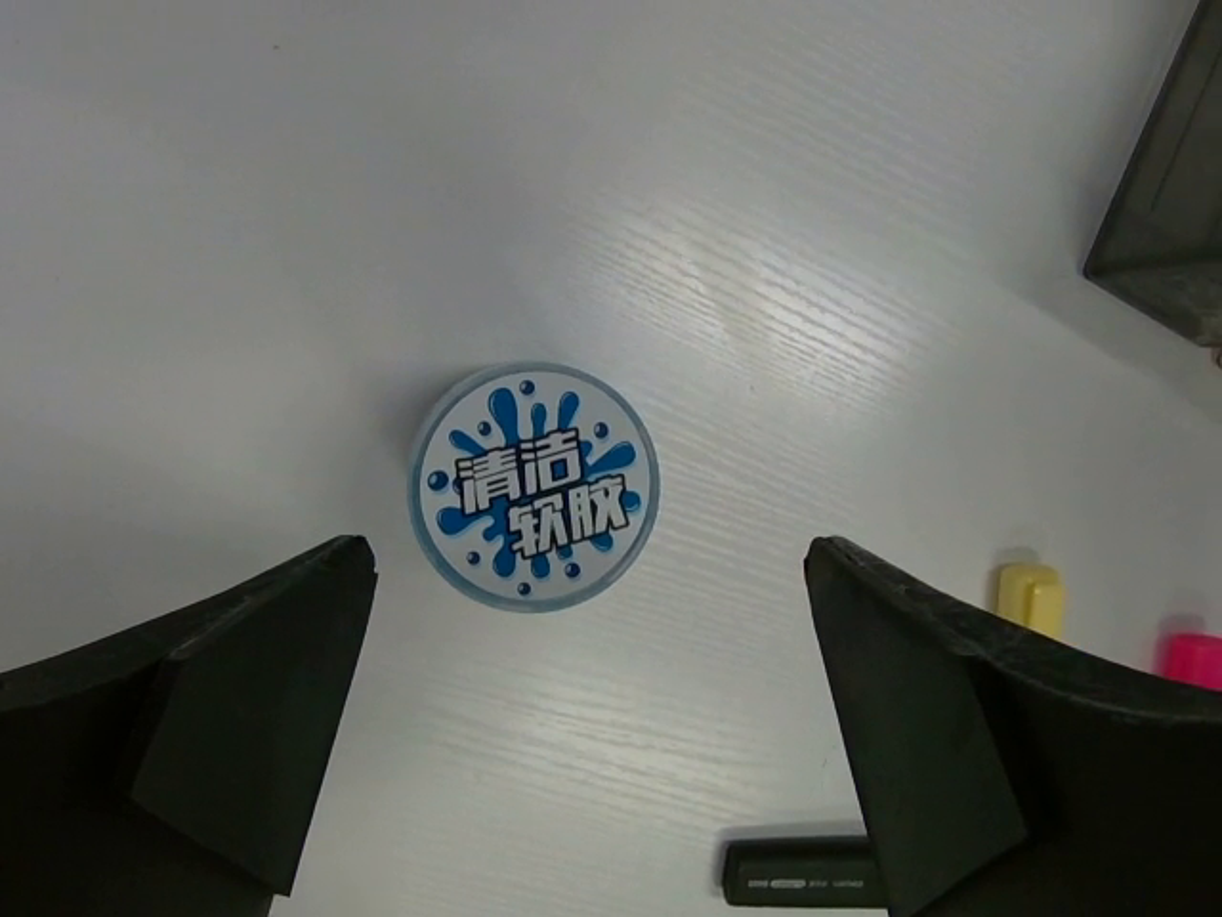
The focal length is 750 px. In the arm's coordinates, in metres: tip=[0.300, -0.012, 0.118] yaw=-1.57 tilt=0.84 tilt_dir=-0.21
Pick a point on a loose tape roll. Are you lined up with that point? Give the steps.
Loose tape roll: pixel (535, 488)
Spot straight below the gripper: (556, 521)
Error right in the picture ≈ -0.005 m
Error up in the picture ≈ 0.009 m
Picture right, in the arm's axes = (cos(yaw), sin(yaw)) = (cos(-1.57), sin(-1.57)) = (0.001, -1.000)
Picture up, in the arm's axes = (-sin(yaw), cos(yaw)) = (1.000, 0.001)
Move = error right × picture right + error up × picture up = -0.005 × (0.001, -1.000) + 0.009 × (1.000, 0.001) = (0.009, 0.005) m
Target = tip + move = (0.300, -0.012) + (0.009, 0.005) = (0.309, -0.007) m
Distance to move = √(0.009² + 0.005²) = 0.010 m
Lined up (within 0.02 m)? 0.010 < 0.02, so yes
